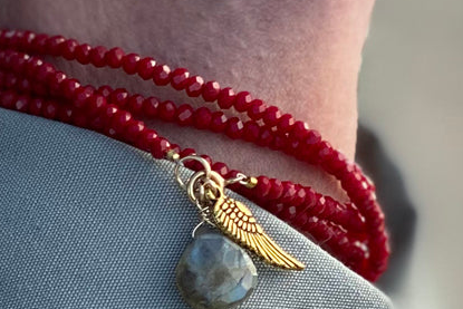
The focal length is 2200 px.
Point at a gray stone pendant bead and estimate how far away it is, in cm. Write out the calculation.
Location: (214, 272)
Edges: (174, 270), (256, 278)
Span in the image = sqrt((256 - 174)**2 + (278 - 270)**2) = 82 px
Actual span ~ 1.3 cm
Depth = focal length * actual span / span in the image = 2200 * 1.3 / 82 = 34.9 cm
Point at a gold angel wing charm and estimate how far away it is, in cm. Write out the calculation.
Location: (248, 232)
Edges: (213, 204), (301, 269)
Span in the image = sqrt((301 - 213)**2 + (269 - 204)**2) = 109 px
Actual span ~ 1.7 cm
Depth = focal length * actual span / span in the image = 2200 * 1.7 / 109 = 34.3 cm
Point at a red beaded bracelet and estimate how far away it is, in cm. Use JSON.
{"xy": [221, 112], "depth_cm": 34.7}
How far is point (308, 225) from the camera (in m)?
0.354
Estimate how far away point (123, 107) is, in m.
0.347
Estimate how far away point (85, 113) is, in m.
0.346
